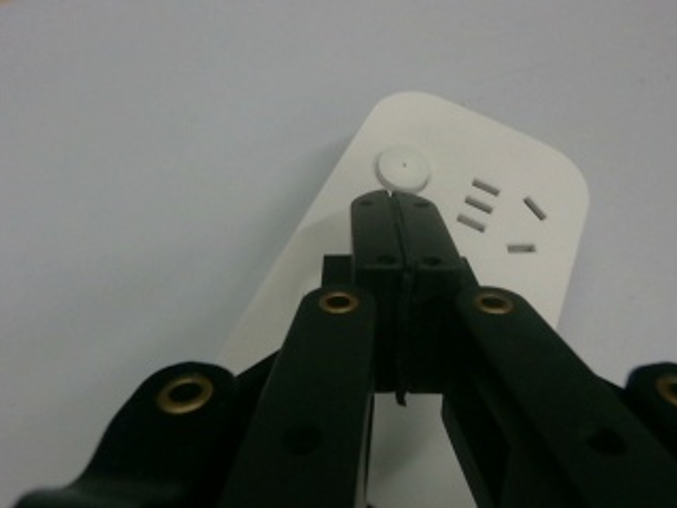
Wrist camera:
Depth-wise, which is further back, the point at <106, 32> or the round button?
The point at <106, 32>.
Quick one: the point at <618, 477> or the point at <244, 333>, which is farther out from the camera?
The point at <244, 333>.
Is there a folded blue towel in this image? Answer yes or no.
No.
